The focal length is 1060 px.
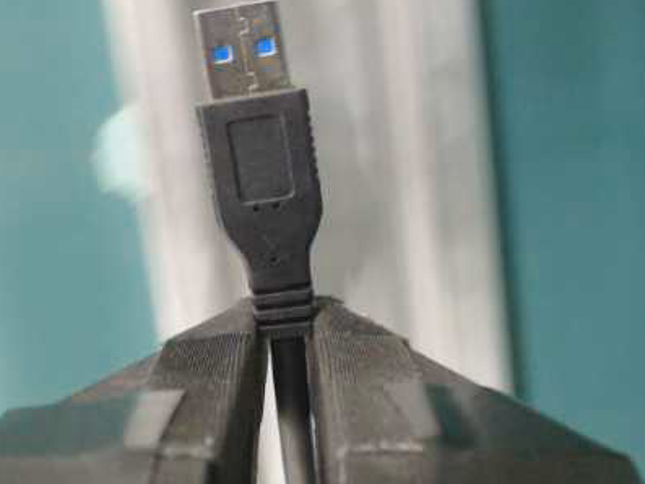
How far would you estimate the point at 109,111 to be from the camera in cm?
20.4

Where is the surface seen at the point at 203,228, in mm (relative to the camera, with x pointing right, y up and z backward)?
(-23, 3, -203)

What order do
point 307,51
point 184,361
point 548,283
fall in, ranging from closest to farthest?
1. point 184,361
2. point 307,51
3. point 548,283

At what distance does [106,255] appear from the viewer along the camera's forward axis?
20.8cm

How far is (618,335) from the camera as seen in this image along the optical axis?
0.722 feet

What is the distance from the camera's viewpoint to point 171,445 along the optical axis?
9.1 centimetres

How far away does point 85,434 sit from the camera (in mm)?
93

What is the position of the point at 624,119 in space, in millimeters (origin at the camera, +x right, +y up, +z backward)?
(60, 24, -213)

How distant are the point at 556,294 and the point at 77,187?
0.099 m

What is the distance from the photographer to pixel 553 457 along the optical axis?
0.087 meters

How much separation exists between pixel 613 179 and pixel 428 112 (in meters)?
0.045

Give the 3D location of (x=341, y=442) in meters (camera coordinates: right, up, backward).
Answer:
(0.002, -0.017, -0.091)

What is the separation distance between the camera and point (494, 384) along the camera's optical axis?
0.216 m

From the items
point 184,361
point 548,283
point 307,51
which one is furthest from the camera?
point 548,283

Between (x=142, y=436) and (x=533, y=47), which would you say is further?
(x=533, y=47)

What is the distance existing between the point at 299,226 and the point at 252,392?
0.022 metres

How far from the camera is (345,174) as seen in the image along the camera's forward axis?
0.638 feet

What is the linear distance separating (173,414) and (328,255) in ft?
0.327

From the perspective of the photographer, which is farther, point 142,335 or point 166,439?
point 142,335

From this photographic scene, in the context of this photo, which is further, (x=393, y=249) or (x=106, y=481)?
(x=393, y=249)

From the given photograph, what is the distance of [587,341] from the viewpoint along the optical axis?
0.720ft

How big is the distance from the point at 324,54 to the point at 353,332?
2.96 inches
